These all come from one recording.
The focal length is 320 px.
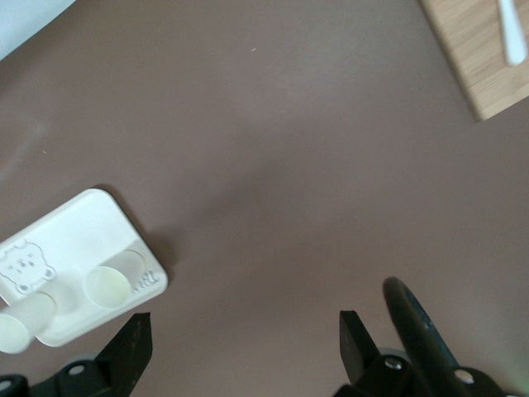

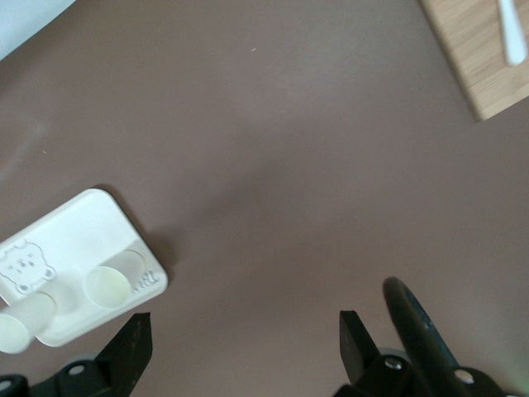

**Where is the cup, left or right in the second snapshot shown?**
left

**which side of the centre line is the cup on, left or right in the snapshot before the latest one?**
left

